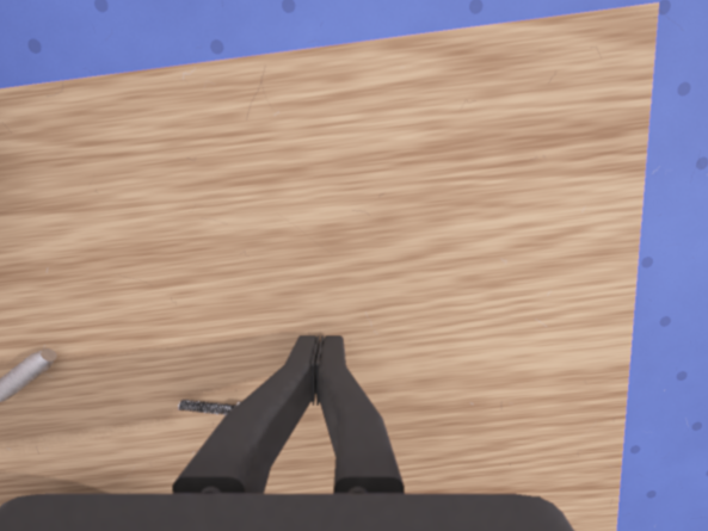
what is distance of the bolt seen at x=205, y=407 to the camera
18.2 centimeters

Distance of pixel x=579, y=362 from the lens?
18.0 centimeters

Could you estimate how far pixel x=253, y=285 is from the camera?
17.2 centimeters

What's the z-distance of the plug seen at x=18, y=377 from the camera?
17.4 centimeters

